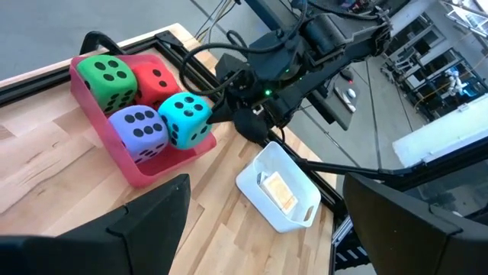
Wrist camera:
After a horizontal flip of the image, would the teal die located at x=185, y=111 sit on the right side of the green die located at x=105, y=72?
no
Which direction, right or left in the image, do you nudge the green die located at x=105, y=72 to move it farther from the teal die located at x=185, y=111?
left
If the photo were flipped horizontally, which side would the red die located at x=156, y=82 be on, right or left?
right
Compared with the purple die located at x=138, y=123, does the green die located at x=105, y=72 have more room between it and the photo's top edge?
no
